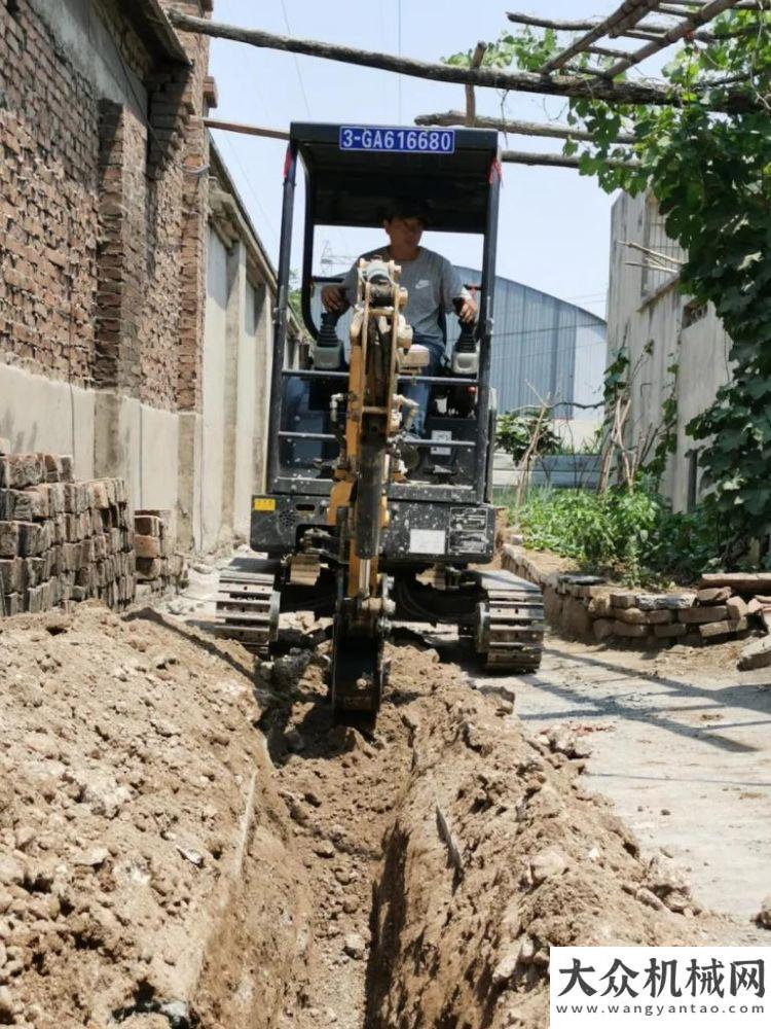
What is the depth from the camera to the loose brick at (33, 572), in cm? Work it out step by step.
Edges: (34, 557), (34, 587)
Real size parallel to the image plane ≈ 16.9 cm
Size in the image = 587 − 557 = 30 px
Focal length ≈ 1360 px
Depth = focal length × real size ÷ size in the image = 1360 × 16.9 ÷ 30 = 766.1 cm
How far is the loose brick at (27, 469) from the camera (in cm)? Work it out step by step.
Edges: (6, 472), (43, 472)
Real size parallel to the image plane ≈ 21.1 cm
Size in the image = 43 − 6 = 37 px
Depth = focal length × real size ÷ size in the image = 1360 × 21.1 ÷ 37 = 775.6 cm
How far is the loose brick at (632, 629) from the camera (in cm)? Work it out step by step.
Edges: (613, 628), (647, 633)
Real size parallel to the image plane ≈ 28.4 cm
Size in the image = √((647 − 613)² + (633 − 628)²) = 34 px
Depth = focal length × real size ÷ size in the image = 1360 × 28.4 ÷ 34 = 1136.0 cm
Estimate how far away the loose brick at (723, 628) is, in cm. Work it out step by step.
Edges: (699, 632), (747, 626)
Real size parallel to the image plane ≈ 38.6 cm
Size in the image = √((747 − 699)² + (632 − 626)²) = 48 px
Depth = focal length × real size ÷ size in the image = 1360 × 38.6 ÷ 48 = 1093.7 cm
